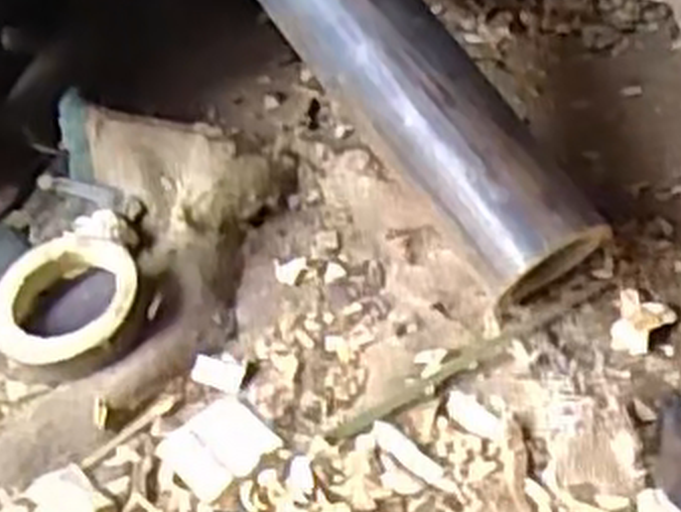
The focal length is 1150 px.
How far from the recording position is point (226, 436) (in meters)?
0.564

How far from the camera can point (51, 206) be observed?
67.0 centimetres

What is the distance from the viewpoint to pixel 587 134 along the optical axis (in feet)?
2.248

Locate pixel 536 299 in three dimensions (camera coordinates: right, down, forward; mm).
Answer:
(103, 23, 600)

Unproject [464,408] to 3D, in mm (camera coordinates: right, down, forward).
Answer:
(61, 74, 569)

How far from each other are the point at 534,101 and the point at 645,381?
214 mm

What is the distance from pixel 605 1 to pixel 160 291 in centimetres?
35.5

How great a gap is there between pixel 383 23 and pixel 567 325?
0.600 ft

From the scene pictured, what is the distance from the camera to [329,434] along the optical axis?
566 millimetres

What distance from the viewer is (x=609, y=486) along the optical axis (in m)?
0.533

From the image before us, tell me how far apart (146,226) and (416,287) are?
0.157 metres

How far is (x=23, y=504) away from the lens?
55.1cm

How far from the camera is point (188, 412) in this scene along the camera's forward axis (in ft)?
1.924

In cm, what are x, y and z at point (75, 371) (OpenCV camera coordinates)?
(-13.1, 5.7, 59.1)

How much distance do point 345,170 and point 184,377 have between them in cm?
15.7

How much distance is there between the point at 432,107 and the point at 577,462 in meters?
0.186

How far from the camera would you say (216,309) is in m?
0.607

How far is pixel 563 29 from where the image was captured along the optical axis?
73.9 cm
